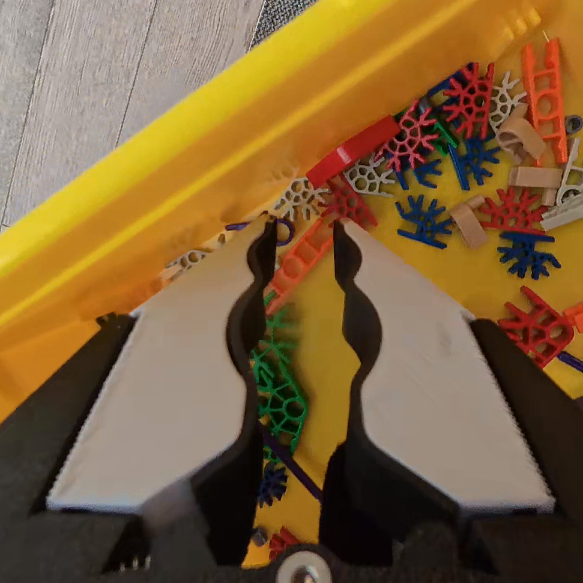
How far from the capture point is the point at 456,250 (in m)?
0.166

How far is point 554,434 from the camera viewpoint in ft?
0.237

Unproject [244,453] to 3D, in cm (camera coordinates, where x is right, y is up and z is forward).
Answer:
(-0.6, -2.3, 7.2)

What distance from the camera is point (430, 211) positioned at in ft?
0.527

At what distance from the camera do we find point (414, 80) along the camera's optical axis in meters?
0.124

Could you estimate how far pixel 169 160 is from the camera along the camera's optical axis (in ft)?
0.242

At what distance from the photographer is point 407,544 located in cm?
5.9

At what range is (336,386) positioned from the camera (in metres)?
0.184

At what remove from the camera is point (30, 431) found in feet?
0.248

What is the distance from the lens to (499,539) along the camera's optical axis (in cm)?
6.0
